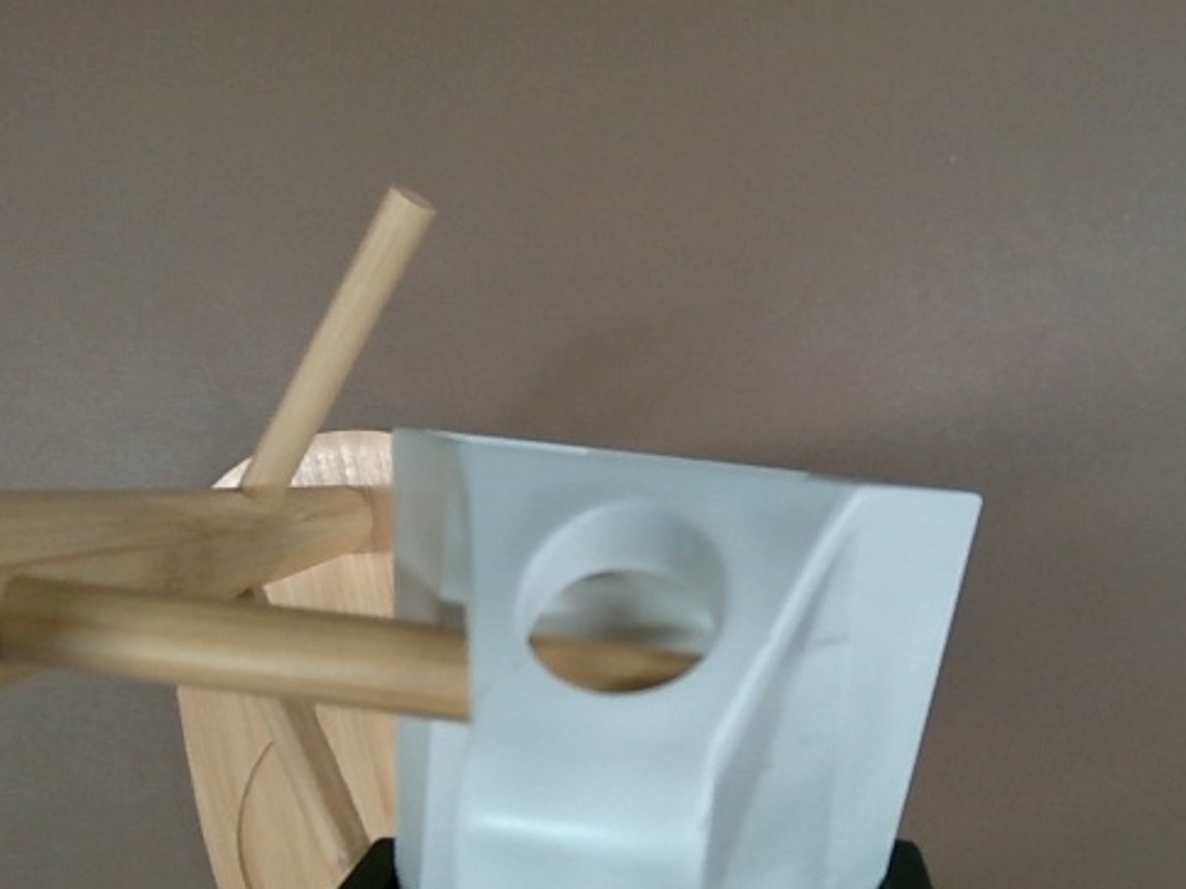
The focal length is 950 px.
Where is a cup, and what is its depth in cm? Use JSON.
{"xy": [657, 863], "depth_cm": 11.4}
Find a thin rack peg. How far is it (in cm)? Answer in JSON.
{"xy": [229, 647], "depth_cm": 9.9}
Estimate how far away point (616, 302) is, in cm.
36.5
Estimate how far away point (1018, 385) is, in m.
0.40
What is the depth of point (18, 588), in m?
0.10
